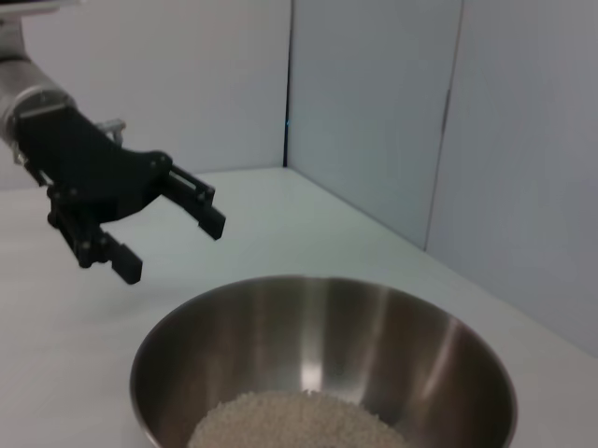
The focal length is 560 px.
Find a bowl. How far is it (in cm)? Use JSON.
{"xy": [421, 365], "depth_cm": 39.5}
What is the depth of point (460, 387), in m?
0.367
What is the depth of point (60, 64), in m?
0.770
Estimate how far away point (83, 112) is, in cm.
81.0
